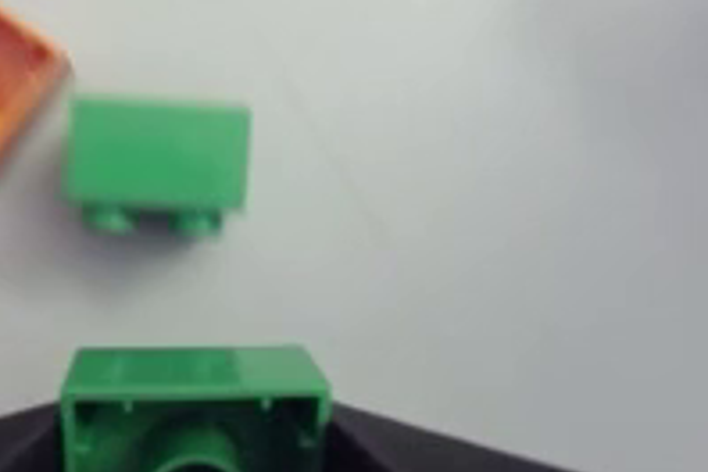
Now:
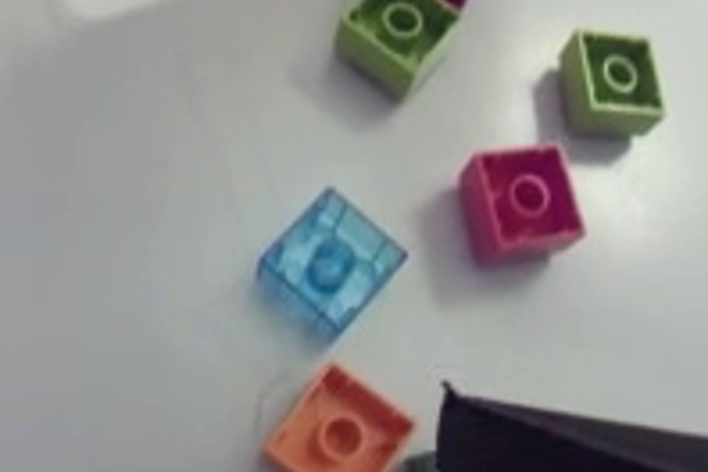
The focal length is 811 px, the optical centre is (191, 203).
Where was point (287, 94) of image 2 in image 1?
out of view
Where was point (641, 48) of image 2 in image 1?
out of view
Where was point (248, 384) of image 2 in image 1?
out of view
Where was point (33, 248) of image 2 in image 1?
out of view
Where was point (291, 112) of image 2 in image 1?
out of view
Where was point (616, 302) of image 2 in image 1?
out of view
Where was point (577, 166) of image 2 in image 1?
out of view
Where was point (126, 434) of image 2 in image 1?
out of view
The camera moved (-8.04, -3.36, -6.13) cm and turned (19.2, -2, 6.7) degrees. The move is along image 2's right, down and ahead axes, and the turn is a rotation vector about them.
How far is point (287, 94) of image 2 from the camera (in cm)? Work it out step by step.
Same point in image 1: out of view, so can't triangulate
Depth ≈ 27.3 cm
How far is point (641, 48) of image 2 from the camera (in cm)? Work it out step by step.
Same point in image 1: out of view, so can't triangulate
Depth ≈ 25.8 cm
